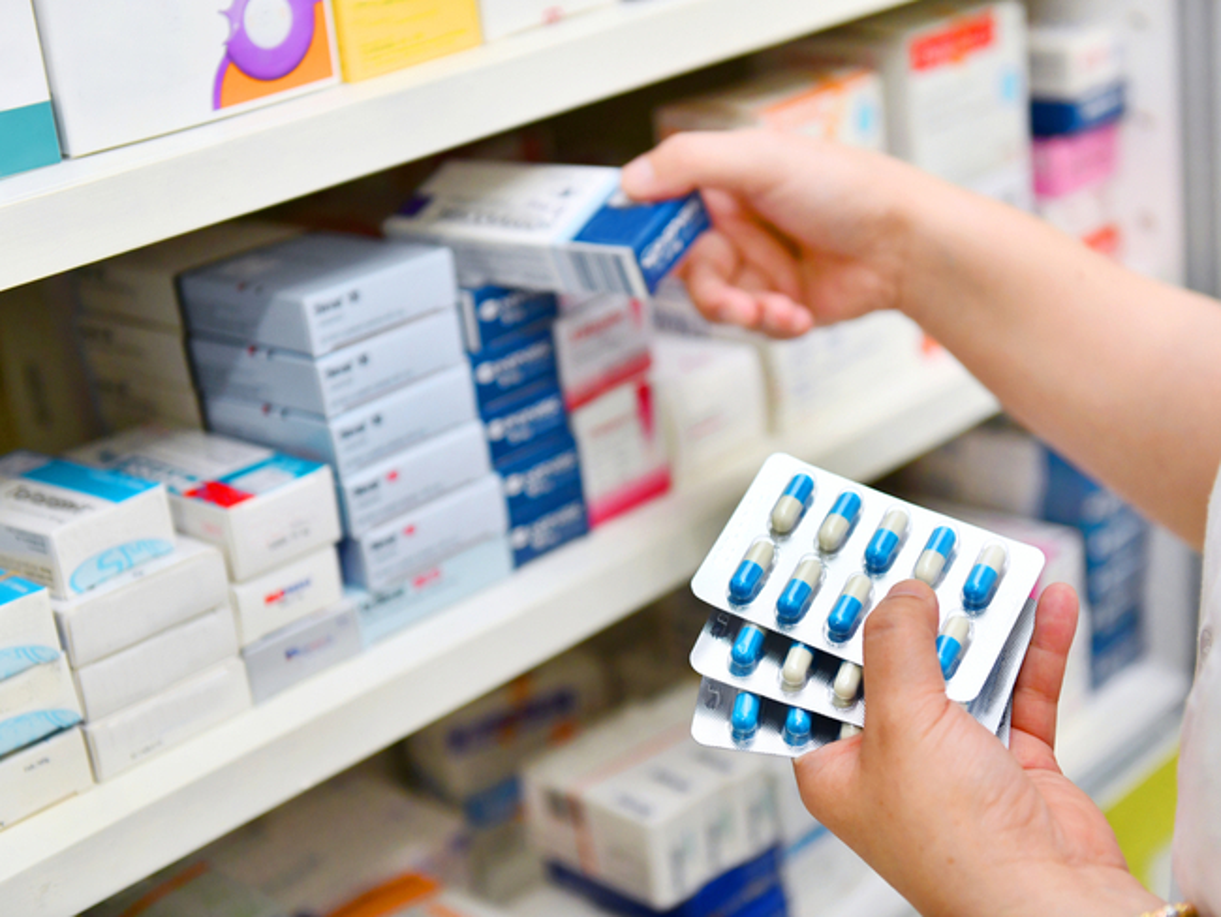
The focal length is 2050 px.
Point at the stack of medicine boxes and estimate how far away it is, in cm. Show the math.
Pixel: (361, 406)
Opposite edges: (267, 248), (466, 590)
Size in the image = sqrt((466 - 267)**2 + (590 - 248)**2) = 396 px
True size ~ 14.3 cm
Distance = focal length * true size / size in the image = 2050 * 14.3 / 396 = 74.0 cm
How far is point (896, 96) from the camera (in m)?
0.931
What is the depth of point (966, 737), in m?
0.585
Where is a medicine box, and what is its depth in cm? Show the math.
Pixel: (547, 226)
Opposite edges: (389, 218), (690, 241)
Size in the image = sqrt((690 - 389)**2 + (241 - 218)**2) = 302 px
True size ~ 11.0 cm
Distance = focal length * true size / size in the image = 2050 * 11.0 / 302 = 74.7 cm
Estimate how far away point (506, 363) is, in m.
0.778
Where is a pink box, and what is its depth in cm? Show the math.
Pixel: (1075, 160)
Opposite edges: (1035, 179), (1118, 141)
Size in the image = sqrt((1118 - 1035)**2 + (179 - 141)**2) = 91 px
True size ~ 4.6 cm
Distance = focal length * true size / size in the image = 2050 * 4.6 / 91 = 103.6 cm
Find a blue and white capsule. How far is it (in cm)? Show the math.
Pixel: (850, 607)
Opposite edges: (833, 641), (865, 575)
Size in the image = sqrt((865 - 833)**2 + (641 - 575)**2) = 73 px
True size ~ 2.3 cm
Distance = focal length * true size / size in the image = 2050 * 2.3 / 73 = 64.6 cm
